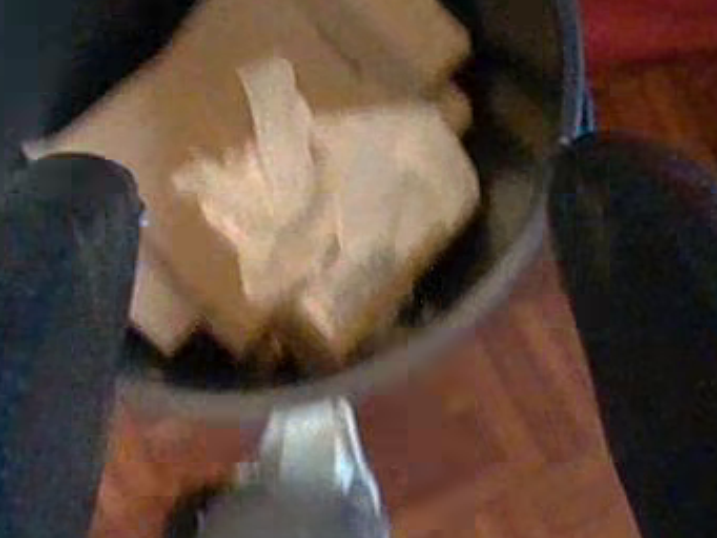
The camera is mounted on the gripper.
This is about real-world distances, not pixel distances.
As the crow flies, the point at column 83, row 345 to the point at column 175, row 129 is 44.1 cm.
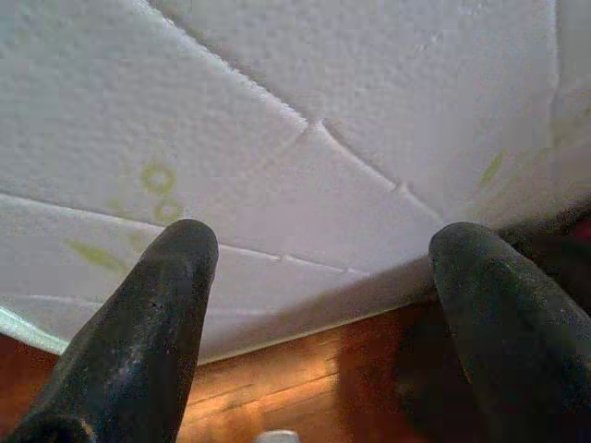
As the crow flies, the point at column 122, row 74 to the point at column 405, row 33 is 10.0 cm.
